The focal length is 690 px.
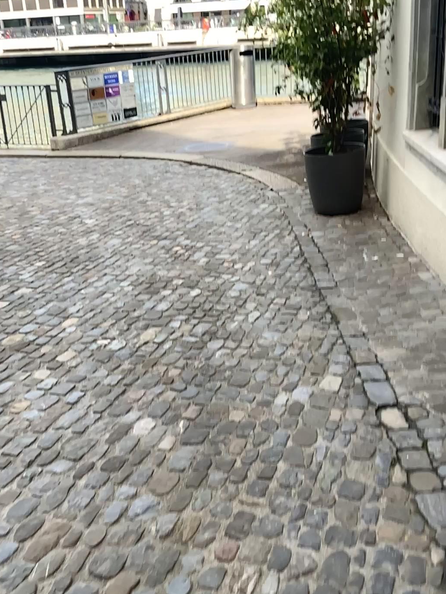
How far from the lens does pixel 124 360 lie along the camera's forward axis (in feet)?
11.0

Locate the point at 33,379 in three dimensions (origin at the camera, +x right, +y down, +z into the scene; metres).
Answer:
(-0.88, 0.39, 3.22)

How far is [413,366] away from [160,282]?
71.7 inches

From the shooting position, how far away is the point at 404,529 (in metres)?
2.13

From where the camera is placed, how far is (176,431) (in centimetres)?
274

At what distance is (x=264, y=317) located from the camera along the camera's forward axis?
3.79 m

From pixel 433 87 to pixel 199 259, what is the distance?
1.90m

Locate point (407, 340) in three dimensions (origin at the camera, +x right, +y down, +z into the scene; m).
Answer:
(0.91, 0.22, 3.41)

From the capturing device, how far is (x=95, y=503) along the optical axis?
7.68 ft

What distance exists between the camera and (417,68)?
4839 mm

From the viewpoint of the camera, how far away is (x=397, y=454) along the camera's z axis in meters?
2.52

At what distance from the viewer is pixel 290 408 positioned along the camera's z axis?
2.87 m

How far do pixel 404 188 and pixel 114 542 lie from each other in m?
3.53

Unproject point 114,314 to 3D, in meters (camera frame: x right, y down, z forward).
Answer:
(-0.61, 0.10, 3.92)

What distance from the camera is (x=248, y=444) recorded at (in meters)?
2.63
